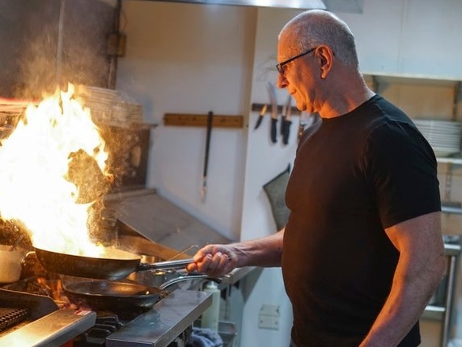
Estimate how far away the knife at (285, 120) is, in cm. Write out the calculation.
Edges: (289, 95), (283, 145)
Actual size across the view ~ 29.9 cm
Size in pixels = sqrt((289 - 283)**2 + (145 - 95)**2) = 50 px
Focal length ~ 690 px
Distance = focal length * actual size / size in pixels = 690 * 29.9 / 50 = 412.6 cm
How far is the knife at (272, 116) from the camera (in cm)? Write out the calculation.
Edges: (272, 82), (274, 143)
Actual size across the view ~ 37.1 cm
Size in pixels = sqrt((274 - 272)**2 + (143 - 82)**2) = 61 px
Distance = focal length * actual size / size in pixels = 690 * 37.1 / 61 = 419.7 cm
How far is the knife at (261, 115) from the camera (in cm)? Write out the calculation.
Edges: (266, 104), (254, 129)
Actual size across the view ~ 17.0 cm
Size in pixels = sqrt((266 - 254)**2 + (129 - 104)**2) = 28 px
Distance = focal length * actual size / size in pixels = 690 * 17.0 / 28 = 418.9 cm
